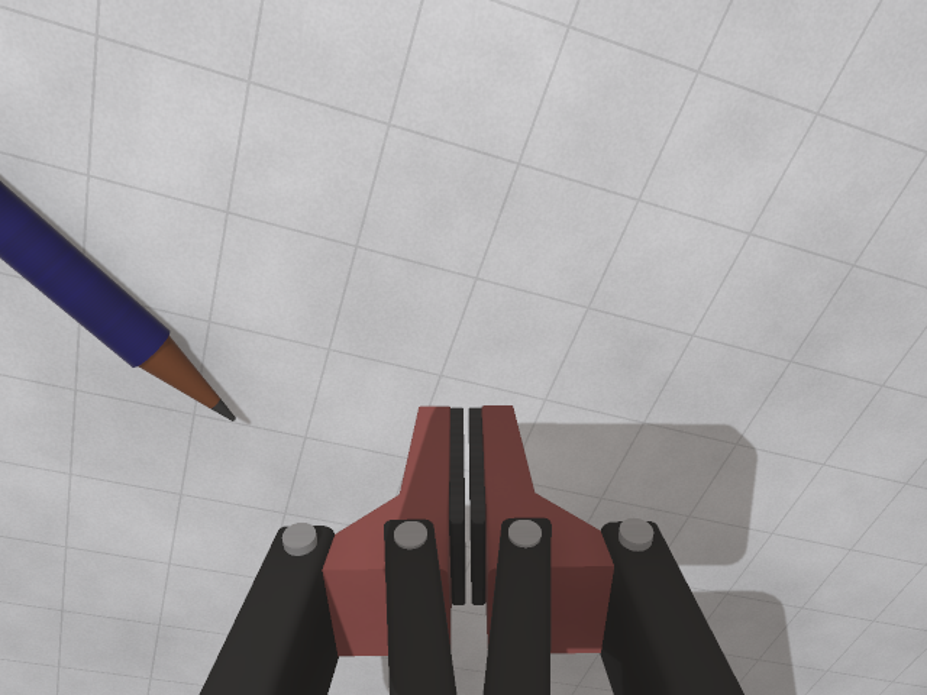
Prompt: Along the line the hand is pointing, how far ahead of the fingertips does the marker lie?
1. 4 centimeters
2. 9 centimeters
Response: 1.

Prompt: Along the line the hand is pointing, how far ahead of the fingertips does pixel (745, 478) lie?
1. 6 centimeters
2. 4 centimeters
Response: 1.

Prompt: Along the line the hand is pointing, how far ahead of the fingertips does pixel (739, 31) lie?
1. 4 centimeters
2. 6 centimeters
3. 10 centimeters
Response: 2.

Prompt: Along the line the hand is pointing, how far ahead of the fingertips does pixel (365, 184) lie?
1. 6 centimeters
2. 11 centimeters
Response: 1.

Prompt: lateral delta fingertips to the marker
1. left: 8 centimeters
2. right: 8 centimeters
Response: 1.

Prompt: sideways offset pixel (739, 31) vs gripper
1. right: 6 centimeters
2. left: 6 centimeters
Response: 1.

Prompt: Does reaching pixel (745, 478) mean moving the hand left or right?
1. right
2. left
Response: 1.

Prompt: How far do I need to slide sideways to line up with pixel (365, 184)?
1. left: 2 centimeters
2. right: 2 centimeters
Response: 1.

